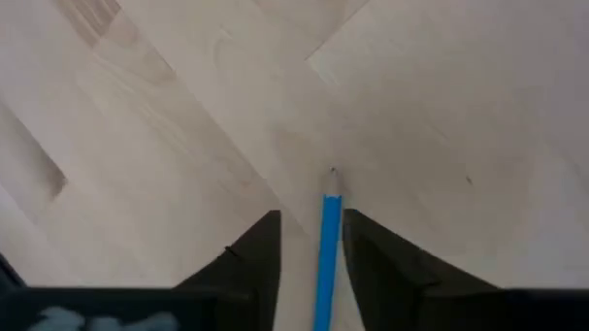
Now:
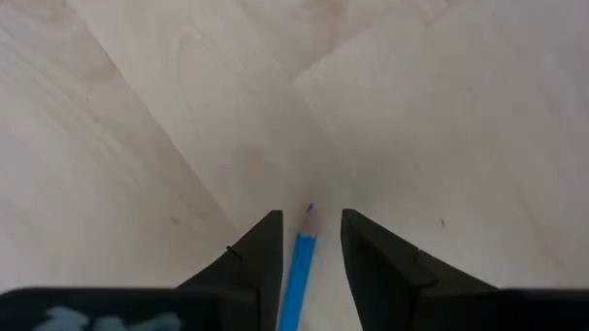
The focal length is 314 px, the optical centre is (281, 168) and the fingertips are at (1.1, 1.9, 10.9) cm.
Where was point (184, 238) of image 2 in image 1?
[235, 205]
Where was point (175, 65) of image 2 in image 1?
[215, 63]
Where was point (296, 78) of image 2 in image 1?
[309, 59]
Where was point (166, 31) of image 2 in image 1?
[206, 37]
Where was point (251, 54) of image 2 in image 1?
[271, 45]
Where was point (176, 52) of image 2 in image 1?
[214, 53]
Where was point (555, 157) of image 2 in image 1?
out of view
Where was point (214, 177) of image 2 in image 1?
[254, 152]
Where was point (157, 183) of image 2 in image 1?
[212, 162]
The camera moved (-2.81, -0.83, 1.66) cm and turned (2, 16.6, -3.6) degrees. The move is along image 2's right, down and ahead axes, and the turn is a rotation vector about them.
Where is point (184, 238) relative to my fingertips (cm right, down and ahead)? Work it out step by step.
Match in image 1: (235, 205)
Lens distortion: small
With the camera's turn undone = (235, 205) rotated by (-2, -16.6, 3.6) degrees = (132, 214)
Disparity in x = 132 − 184 = -52 px
Pixels from centre = 132 − 281 = -149 px
Depth = (focal length × move right − pixels from centre × move ahead) / disparity = (314 × (-2.81) − (-149) × 1.66) / (-52) = (-882.34 − (-247.34)) / (-52) = -635 / (-52) = 12.2 cm
Right of the camera = (x − centre x) × depth / focal length = (184 − 281) × 12.2 / 314 = -3.8 cm
Down from the camera = (y − centre y) × depth / focal length = (238 − 168) × 12.2 / 314 = 2.7 cm
Offset = (right, down, depth) − fingertips = (-3.8, 2.7, 12.2) − (1.1, 1.9, 10.9) = (-4.9, 0.8, 1.3) cm
Between the fingers? maybe
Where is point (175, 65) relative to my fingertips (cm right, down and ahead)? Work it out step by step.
Match in image 1: (215, 63)
Lens distortion: small
With the camera's turn undone = (215, 63) rotated by (-2, -16.6, 3.6) degrees = (120, 57)
Disparity in x = 120 − 175 = -55 px
Pixels from centre = 120 − 281 = -161 px
Depth = (focal length × move right − pixels from centre × move ahead) / disparity = (314 × (-2.81) − (-161) × 1.66) / (-55) = (-882.34 − (-267.26)) / (-55) = -615.08 / (-55) = 11.2 cm
Right of the camera = (x − centre x) × depth / focal length = (175 − 281) × 11.2 / 314 = -3.8 cm
Down from the camera = (y − centre y) × depth / focal length = (65 − 168) × 11.2 / 314 = -3.7 cm
Offset = (right, down, depth) − fingertips = (-3.8, -3.7, 11.2) − (1.1, 1.9, 10.9) = (-4.9, -5.6, 0.3) cm
Between the fingers? no
